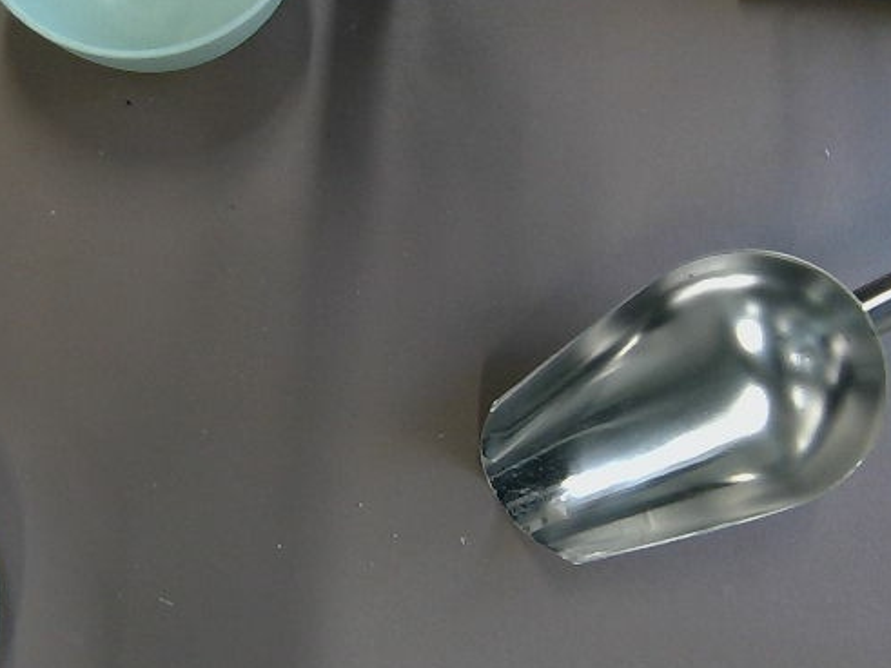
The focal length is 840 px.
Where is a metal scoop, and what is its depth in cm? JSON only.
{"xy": [686, 403], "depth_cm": 32.4}
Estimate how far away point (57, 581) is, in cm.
34.8
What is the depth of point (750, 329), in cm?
31.9
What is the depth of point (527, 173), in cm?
36.1
